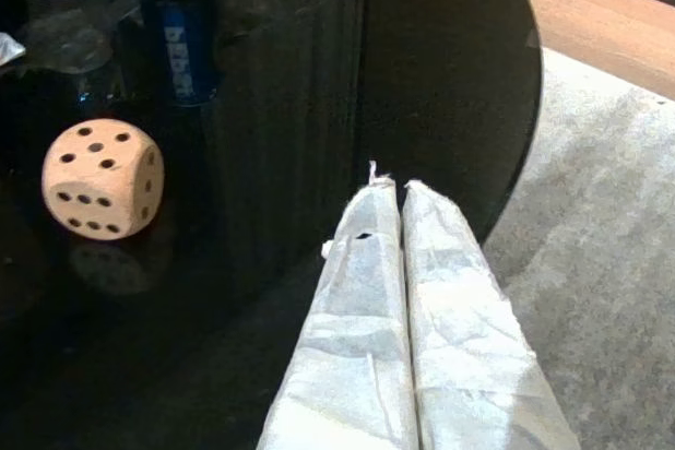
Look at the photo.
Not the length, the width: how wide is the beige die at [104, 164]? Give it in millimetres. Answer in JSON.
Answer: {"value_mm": 64}
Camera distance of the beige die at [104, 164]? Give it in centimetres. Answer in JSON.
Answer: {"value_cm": 36.8}
